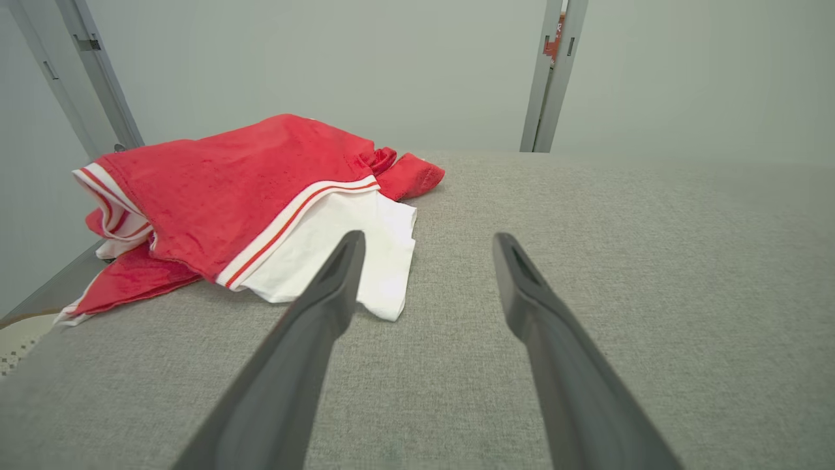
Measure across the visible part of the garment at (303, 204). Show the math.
Real size ≈ 30.2 cm
Edge pixels: (90, 228), (423, 192)
Size in pixels = √((423 − 90)² + (228 − 192)²) = 335 px
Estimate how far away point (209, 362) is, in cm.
19.8
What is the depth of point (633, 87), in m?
0.686
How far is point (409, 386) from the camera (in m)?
0.187
